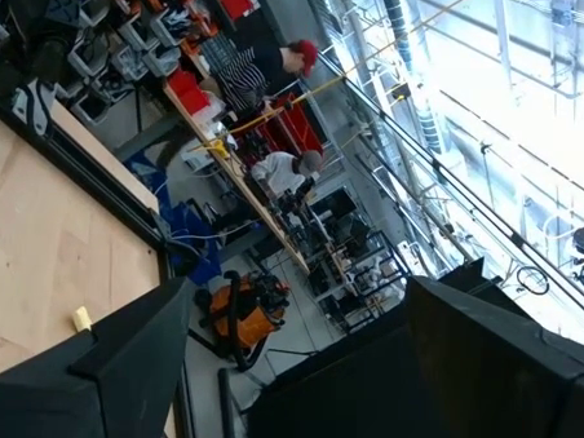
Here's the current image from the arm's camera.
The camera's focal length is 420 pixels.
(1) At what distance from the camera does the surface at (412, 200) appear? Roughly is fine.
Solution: approx. 196 inches
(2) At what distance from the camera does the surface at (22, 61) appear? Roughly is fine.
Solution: approx. 19 inches
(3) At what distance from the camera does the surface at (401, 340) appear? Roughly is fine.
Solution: approx. 103 inches
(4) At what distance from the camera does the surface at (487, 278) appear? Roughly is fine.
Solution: approx. 105 inches
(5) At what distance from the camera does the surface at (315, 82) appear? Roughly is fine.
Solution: approx. 196 inches
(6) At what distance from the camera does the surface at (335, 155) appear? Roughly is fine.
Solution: approx. 197 inches
